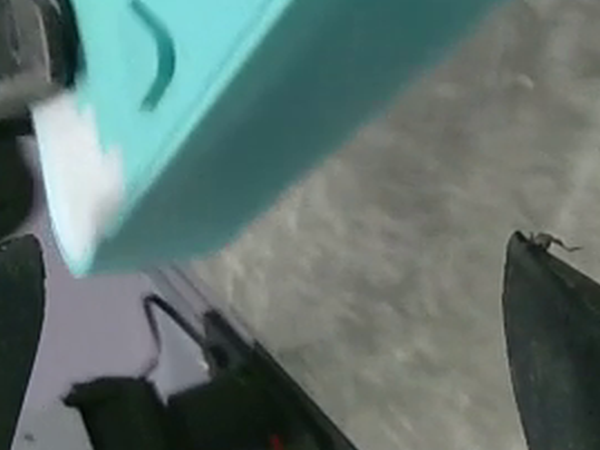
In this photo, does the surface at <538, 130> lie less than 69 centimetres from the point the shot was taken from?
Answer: Yes.
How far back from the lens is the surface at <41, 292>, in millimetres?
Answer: Around 148 millimetres.
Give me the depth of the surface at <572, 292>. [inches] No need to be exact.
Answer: Around 5 inches.
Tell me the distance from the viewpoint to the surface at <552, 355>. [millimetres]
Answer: Around 119 millimetres.
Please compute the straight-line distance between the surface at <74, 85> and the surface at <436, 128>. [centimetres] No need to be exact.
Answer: Around 24 centimetres.
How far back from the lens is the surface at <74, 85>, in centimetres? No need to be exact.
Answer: Around 14 centimetres.
